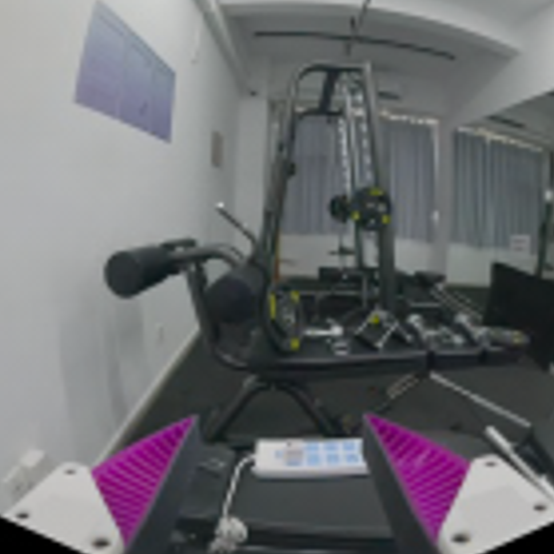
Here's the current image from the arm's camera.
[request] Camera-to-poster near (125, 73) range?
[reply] 1.22 m
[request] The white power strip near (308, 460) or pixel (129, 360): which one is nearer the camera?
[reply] the white power strip near (308, 460)
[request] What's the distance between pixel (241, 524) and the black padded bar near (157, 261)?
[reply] 0.83 m
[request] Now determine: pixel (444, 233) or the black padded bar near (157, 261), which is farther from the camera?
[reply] pixel (444, 233)
